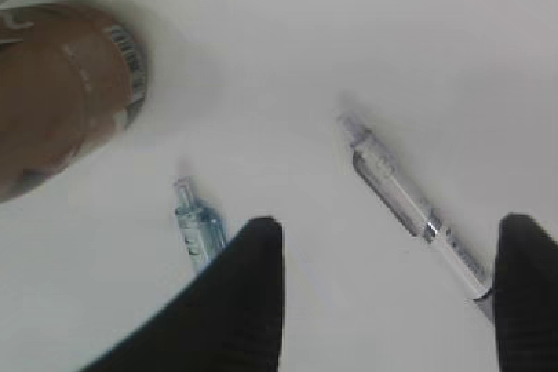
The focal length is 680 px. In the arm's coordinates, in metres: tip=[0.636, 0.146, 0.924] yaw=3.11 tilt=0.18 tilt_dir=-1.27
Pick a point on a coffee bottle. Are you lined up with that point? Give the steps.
Coffee bottle: at (18, 102)
Where the gripper would land: (407, 89)
Error right in the picture ≈ -0.106 m
Error up in the picture ≈ 0.013 m
Picture right, in the arm's axes = (cos(yaw), sin(yaw)) = (cos(3.11), sin(3.11)) = (-1.000, 0.032)
Picture up, in the arm's axes = (-sin(yaw), cos(yaw)) = (-0.032, -1.000)
Move = error right × picture right + error up × picture up = -0.106 × (-1.000, 0.032) + 0.013 × (-0.032, -1.000) = (0.106, -0.016) m
Target = tip + move = (0.636, 0.146) + (0.106, -0.016) = (0.742, 0.130) m
Length of the move = √(0.106² + (-0.016)²) = 0.107 m
Lined up (within 0.02 m)? 0.107 ≥ 0.02, so no
